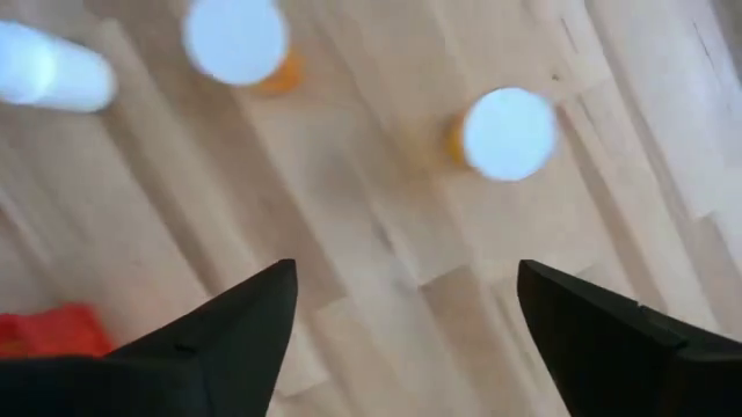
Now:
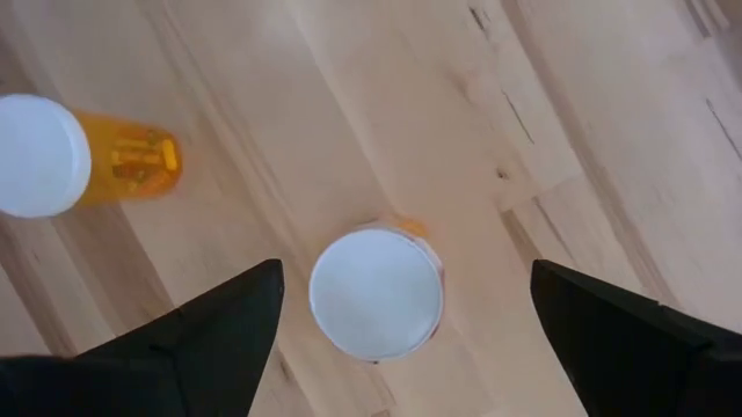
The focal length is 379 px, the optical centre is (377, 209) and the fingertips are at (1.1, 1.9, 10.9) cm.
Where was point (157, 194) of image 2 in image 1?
[277, 93]
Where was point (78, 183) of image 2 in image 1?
[276, 60]
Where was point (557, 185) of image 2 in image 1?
[594, 86]
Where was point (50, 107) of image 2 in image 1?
out of view
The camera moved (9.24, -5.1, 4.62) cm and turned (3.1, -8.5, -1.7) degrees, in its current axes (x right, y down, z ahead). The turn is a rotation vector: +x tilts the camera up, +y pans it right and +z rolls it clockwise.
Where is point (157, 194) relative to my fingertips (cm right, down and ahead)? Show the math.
Same point in image 1: (277, 93)
Lens distortion: small
With the camera's turn undone = (277, 93) rotated by (-3.1, 8.5, 1.7) degrees = (339, 116)
Parallax in x = 339 - 157 = 182 px
Pixels from centre = 339 - 377 = -38 px
Depth = (focal length * move right - pixels from centre * move ahead) / parallax = (379 * 9.24 - (-38) * 4.62) / 182 = (3501.96 - (-175.56)) / 182 = 3677.52 / 182 = 20.2 cm
Right of the camera: about -11.9 cm
Down from the camera: about -0.8 cm
From the fingertips = (right, down, depth) - fingertips = (-11.9, -0.8, 20.2) - (1.1, 1.9, 10.9) = (-13.0, -2.7, 9.3) cm
Between the fingers? no
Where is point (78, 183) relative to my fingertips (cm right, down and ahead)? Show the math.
Same point in image 1: (276, 60)
Lens distortion: small
With the camera's turn undone = (276, 60) rotated by (-3.1, 8.5, 1.7) degrees = (340, 85)
Parallax in x = 340 - 78 = 262 px
Pixels from centre = 340 - 377 = -37 px
Depth = (focal length * move right - pixels from centre * move ahead) / parallax = (379 * 9.24 - (-37) * 4.62) / 262 = (3501.96 - (-170.94)) / 262 = 3672.9 / 262 = 14.0 cm
Right of the camera: about -11.2 cm
Down from the camera: about -1.0 cm
From the fingertips = (right, down, depth) - fingertips = (-11.2, -1.0, 14.0) - (1.1, 1.9, 10.9) = (-12.3, -2.9, 3.1) cm
Between the fingers? no
